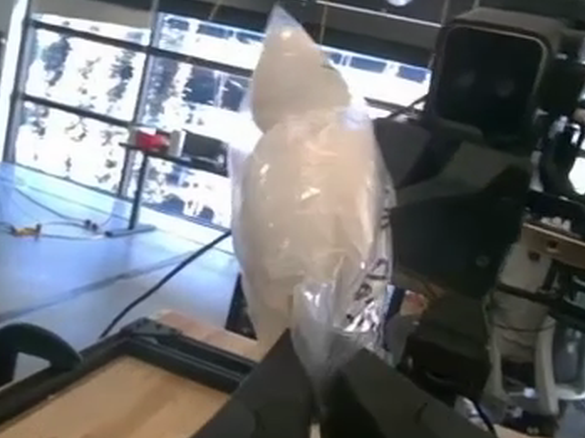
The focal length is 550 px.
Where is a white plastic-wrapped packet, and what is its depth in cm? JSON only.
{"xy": [312, 192], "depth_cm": 10.5}
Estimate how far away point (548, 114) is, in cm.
23.3
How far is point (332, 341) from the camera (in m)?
0.10
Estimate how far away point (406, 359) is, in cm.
57.5
